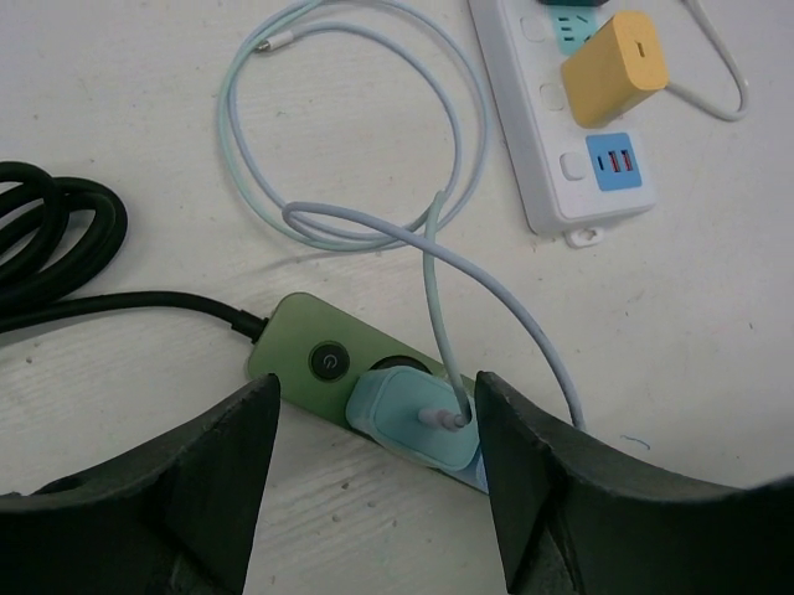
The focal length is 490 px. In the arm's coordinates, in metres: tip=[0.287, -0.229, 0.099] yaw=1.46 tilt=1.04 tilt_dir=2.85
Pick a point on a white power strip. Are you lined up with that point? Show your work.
White power strip: at (583, 179)
Spot straight below the gripper: (339, 382)
Error right in the image: about 0.133 m
Error up in the image: about 0.112 m
Image right, in the arm's axes = (cos(yaw), sin(yaw)) = (cos(1.46), sin(1.46)) = (0.111, 0.994)
Image up, in the arm's axes = (-sin(yaw), cos(yaw)) = (-0.994, 0.111)
Move = error right * image right + error up * image up = 0.133 * (0.111, 0.994) + 0.112 * (-0.994, 0.111) = (-0.097, 0.145) m
Goal = tip + move = (0.287, -0.229) + (-0.097, 0.145) = (0.190, -0.084) m
Length of the move = sqrt((-0.097)^2 + 0.145^2) = 0.174 m
Lined up (within 0.02 m)? 0.174 >= 0.02, so no
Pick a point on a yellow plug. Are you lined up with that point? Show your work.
Yellow plug: at (615, 71)
Spot straight below the gripper: (339, 382)
Error right in the image: about 0.128 m
Error up in the image: about 0.154 m
Image right, in the arm's axes = (cos(yaw), sin(yaw)) = (cos(1.46), sin(1.46)) = (0.111, 0.994)
Image up, in the arm's axes = (-sin(yaw), cos(yaw)) = (-0.994, 0.111)
Move = error right * image right + error up * image up = 0.128 * (0.111, 0.994) + 0.154 * (-0.994, 0.111) = (-0.139, 0.144) m
Goal = tip + move = (0.287, -0.229) + (-0.139, 0.144) = (0.148, -0.085) m
Length of the move = sqrt((-0.139)^2 + 0.144^2) = 0.200 m
Lined up (within 0.02 m)? 0.200 >= 0.02, so no
